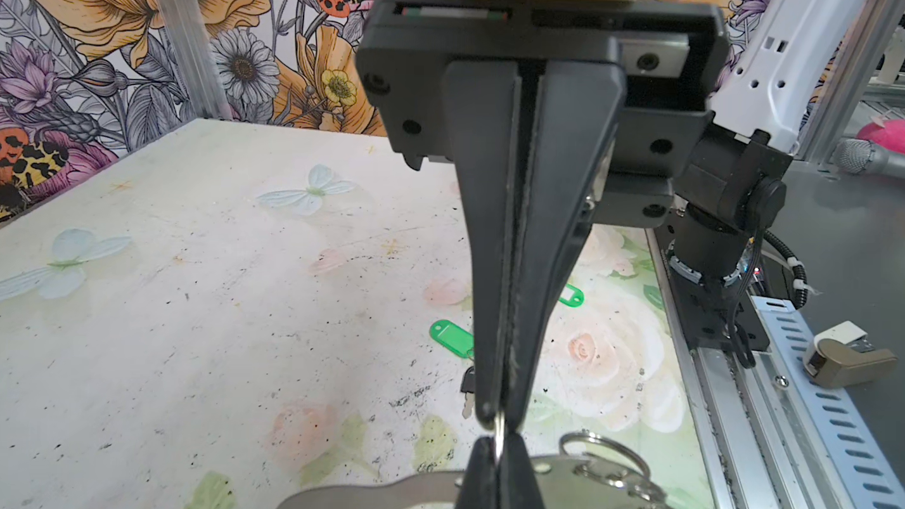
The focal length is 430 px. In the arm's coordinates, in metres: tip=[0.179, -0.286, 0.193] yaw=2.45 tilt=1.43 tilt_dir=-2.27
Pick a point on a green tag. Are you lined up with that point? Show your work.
Green tag: pixel (449, 335)
Where the gripper would land if lowered vertically: (503, 462)
Gap right in the picture ≈ -0.034 m
Gap up in the picture ≈ 0.206 m
Picture right, in the arm's axes = (cos(yaw), sin(yaw)) = (cos(2.45), sin(2.45)) = (-0.770, 0.638)
Picture up, in the arm's axes = (-sin(yaw), cos(yaw)) = (-0.638, -0.770)
Move = gap right × picture right + gap up × picture up = -0.034 × (-0.770, 0.638) + 0.206 × (-0.638, -0.770) = (-0.105, -0.180) m
New position = tip + move = (0.179, -0.286) + (-0.105, -0.180) = (0.074, -0.466) m
Distance to move = √((-0.105)² + (-0.180)²) = 0.208 m
Lined up (within 0.02 m)? 0.208 ≥ 0.02, so no
